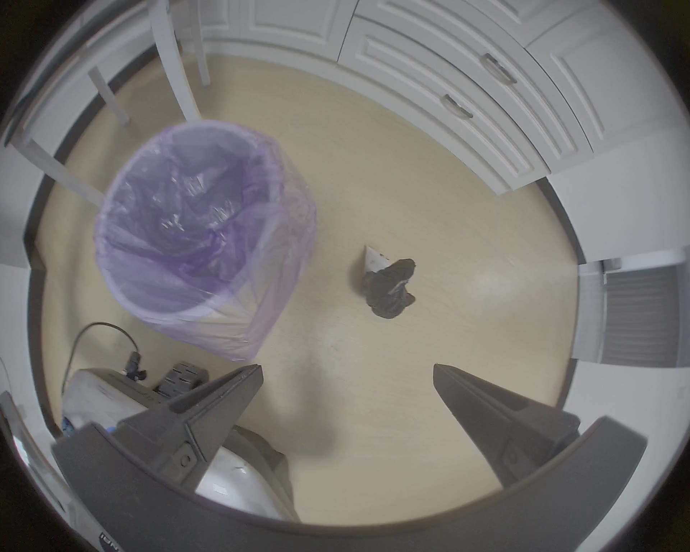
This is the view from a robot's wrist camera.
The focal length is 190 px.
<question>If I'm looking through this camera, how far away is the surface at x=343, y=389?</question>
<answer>approximately 405 millimeters</answer>
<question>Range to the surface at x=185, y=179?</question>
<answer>approximately 189 millimeters</answer>
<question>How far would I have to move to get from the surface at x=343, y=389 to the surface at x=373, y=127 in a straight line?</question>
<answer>approximately 751 millimeters</answer>
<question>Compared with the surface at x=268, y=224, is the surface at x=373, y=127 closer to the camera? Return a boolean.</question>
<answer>false</answer>
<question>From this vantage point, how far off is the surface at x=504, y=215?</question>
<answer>approximately 638 millimeters</answer>
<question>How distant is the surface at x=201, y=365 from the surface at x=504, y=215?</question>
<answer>approximately 1161 millimeters</answer>
